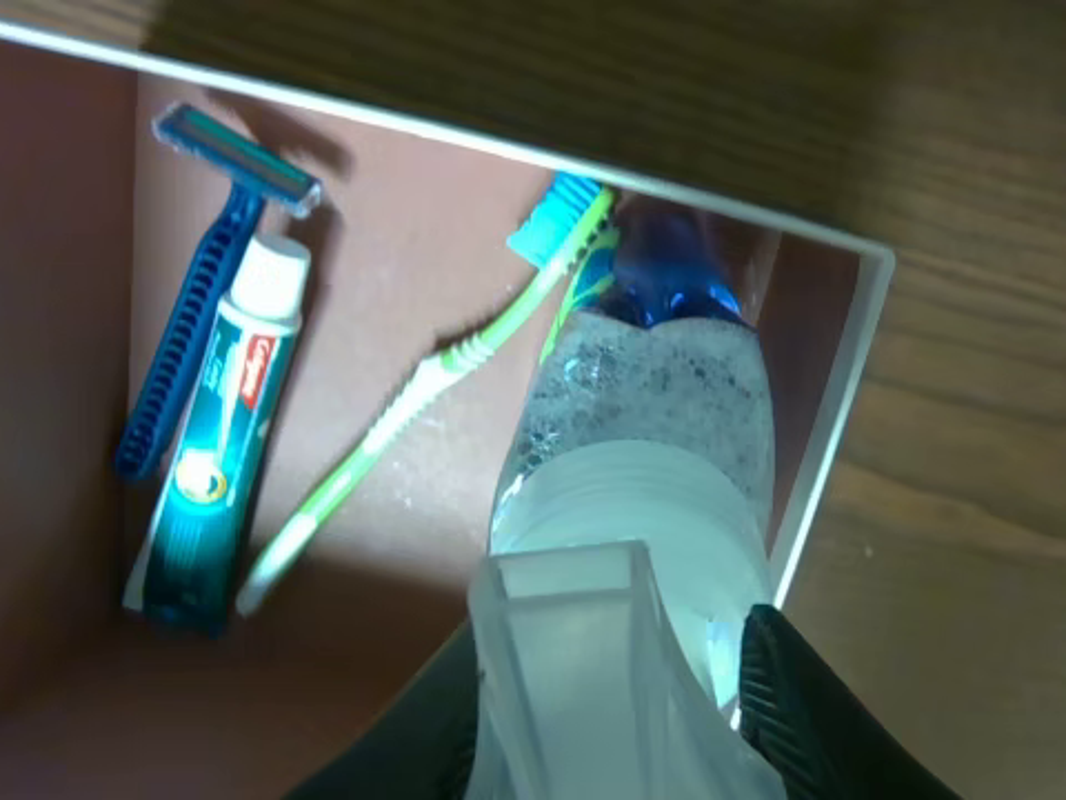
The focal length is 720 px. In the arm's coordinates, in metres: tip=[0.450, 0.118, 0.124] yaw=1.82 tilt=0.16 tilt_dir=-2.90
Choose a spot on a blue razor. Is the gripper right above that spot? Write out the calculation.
Blue razor: at (267, 178)
Spot straight below the gripper: (631, 396)
Error right in the image ≈ -0.095 m
Error up in the image ≈ 0.064 m
Image right, in the arm's axes = (cos(yaw), sin(yaw)) = (cos(1.82), sin(1.82)) = (-0.247, 0.969)
Image up, in the arm's axes = (-sin(yaw), cos(yaw)) = (-0.969, -0.247)
Move = error right * image right + error up * image up = -0.095 * (-0.247, 0.969) + 0.064 * (-0.969, -0.247) = (-0.039, -0.108) m
Target = tip + move = (0.450, 0.118) + (-0.039, -0.108) = (0.411, 0.010) m
Length of the move = sqrt((-0.039)^2 + (-0.108)^2) = 0.115 m
Lined up (within 0.02 m)? 0.115 >= 0.02, so no
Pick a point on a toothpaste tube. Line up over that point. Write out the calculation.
Toothpaste tube: at (178, 585)
Spot straight below the gripper: (631, 396)
Error right in the image ≈ -0.148 m
Error up in the image ≈ -0.062 m
Image right, in the arm's axes = (cos(yaw), sin(yaw)) = (cos(1.82), sin(1.82)) = (-0.247, 0.969)
Image up, in the arm's axes = (-sin(yaw), cos(yaw)) = (-0.969, -0.247)
Move = error right * image right + error up * image up = -0.148 * (-0.247, 0.969) + (-0.062) * (-0.969, -0.247) = (0.097, -0.128) m
Target = tip + move = (0.450, 0.118) + (0.097, -0.128) = (0.547, -0.010) m
Length of the move = sqrt(0.097^2 + (-0.128)^2) = 0.161 m
Already lined up (within 0.02 m)? 0.161 >= 0.02, so no
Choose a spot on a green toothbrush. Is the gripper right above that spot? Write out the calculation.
Green toothbrush: at (569, 218)
Spot straight below the gripper: (631, 396)
Error right in the image ≈ -0.016 m
Error up in the image ≈ 0.054 m
Image right, in the arm's axes = (cos(yaw), sin(yaw)) = (cos(1.82), sin(1.82)) = (-0.247, 0.969)
Image up, in the arm's axes = (-sin(yaw), cos(yaw)) = (-0.969, -0.247)
Move = error right * image right + error up * image up = -0.016 * (-0.247, 0.969) + 0.054 * (-0.969, -0.247) = (-0.048, -0.029) m
Target = tip + move = (0.450, 0.118) + (-0.048, -0.029) = (0.402, 0.089) m
Length of the move = sqrt((-0.048)^2 + (-0.029)^2) = 0.056 m
Lined up (within 0.02 m)? 0.056 >= 0.02, so no
